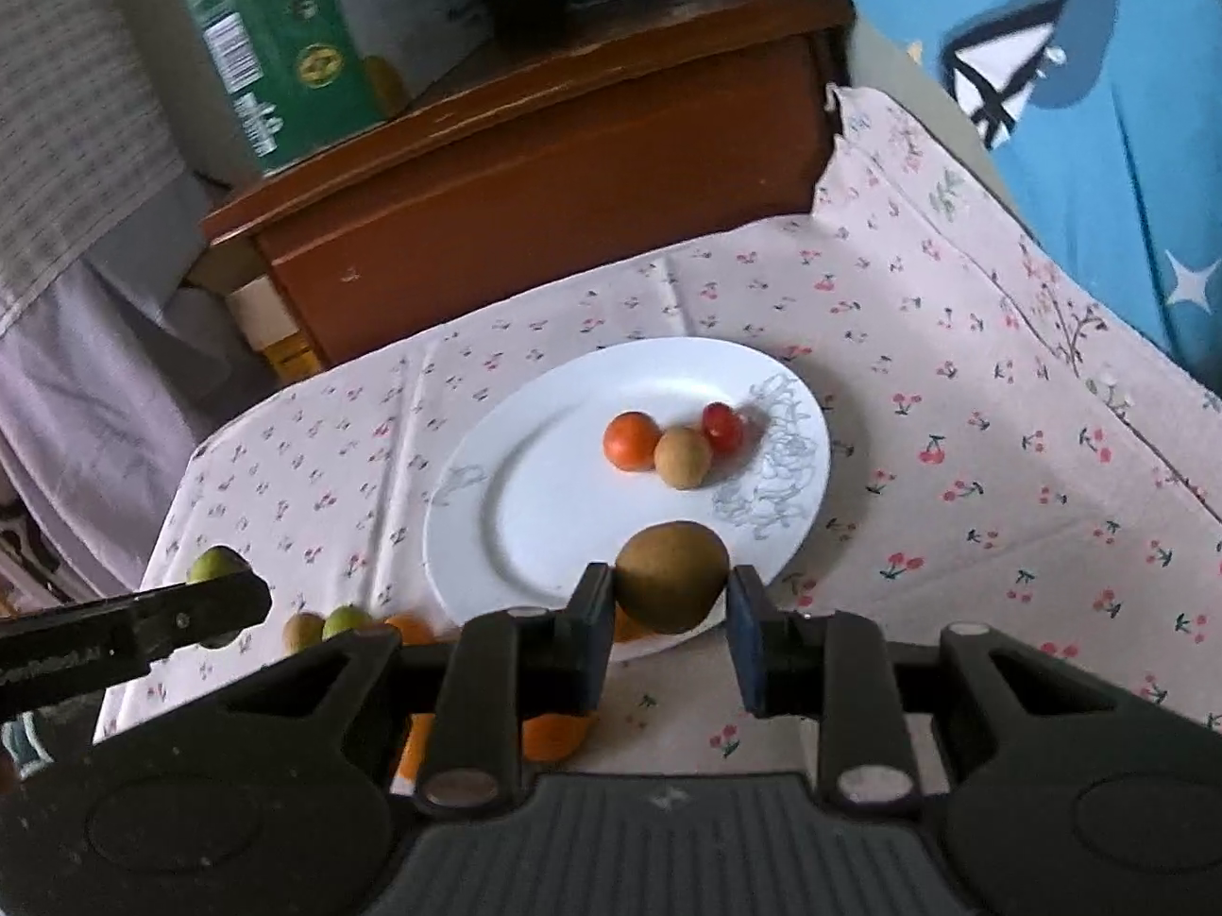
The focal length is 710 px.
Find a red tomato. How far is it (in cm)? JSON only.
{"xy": [721, 422], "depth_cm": 33.0}
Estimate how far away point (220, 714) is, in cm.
5.9
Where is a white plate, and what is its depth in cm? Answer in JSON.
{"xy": [532, 503], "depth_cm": 35.0}
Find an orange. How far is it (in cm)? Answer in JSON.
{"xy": [631, 434], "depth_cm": 33.6}
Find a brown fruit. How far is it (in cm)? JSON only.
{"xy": [673, 567], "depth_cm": 13.9}
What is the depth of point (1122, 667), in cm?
20.0
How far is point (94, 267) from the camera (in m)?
0.512
